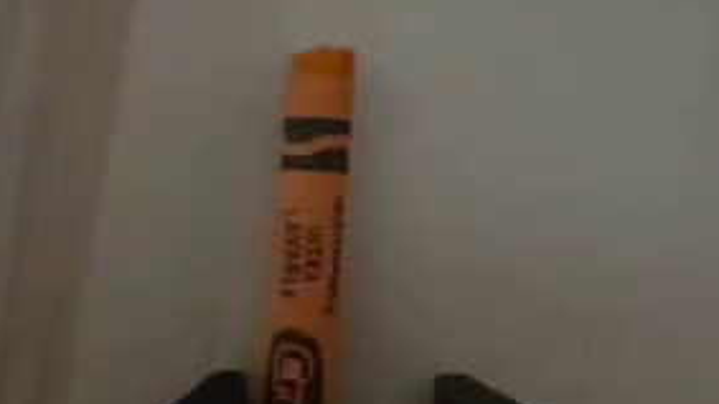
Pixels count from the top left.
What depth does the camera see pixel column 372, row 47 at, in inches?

The range from the camera to pixel column 372, row 47 is 4 inches.

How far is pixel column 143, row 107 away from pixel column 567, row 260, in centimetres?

Pixel column 143, row 107 and pixel column 567, row 260 sit about 5 centimetres from each other.

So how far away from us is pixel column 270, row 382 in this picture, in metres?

Looking through the camera, pixel column 270, row 382 is about 0.09 metres away.

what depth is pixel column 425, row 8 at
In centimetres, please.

The estimated depth of pixel column 425, row 8 from the camera is 10 centimetres.

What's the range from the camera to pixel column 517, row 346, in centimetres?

In camera coordinates, pixel column 517, row 346 has a depth of 10 centimetres.

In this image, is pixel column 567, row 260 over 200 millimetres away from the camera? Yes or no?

No

